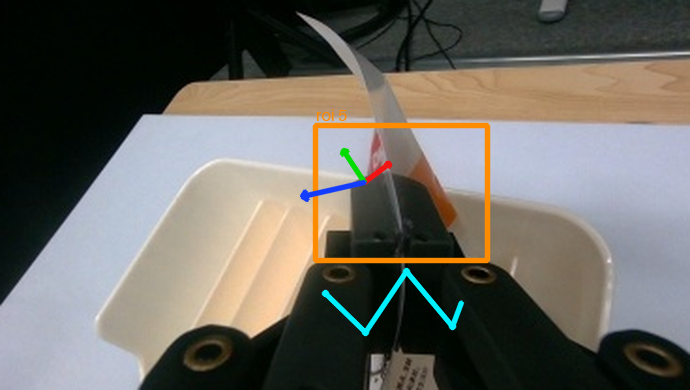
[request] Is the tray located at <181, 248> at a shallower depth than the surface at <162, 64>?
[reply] Yes
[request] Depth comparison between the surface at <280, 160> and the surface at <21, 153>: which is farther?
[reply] The surface at <21, 153>
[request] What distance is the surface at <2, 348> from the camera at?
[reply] 15.7 inches
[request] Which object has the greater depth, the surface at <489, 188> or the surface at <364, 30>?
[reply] The surface at <364, 30>
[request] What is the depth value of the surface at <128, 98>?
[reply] 45.2 inches
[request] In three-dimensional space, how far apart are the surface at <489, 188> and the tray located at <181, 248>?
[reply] 8.3 inches
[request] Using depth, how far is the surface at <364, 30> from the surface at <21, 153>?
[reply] 44.4 inches
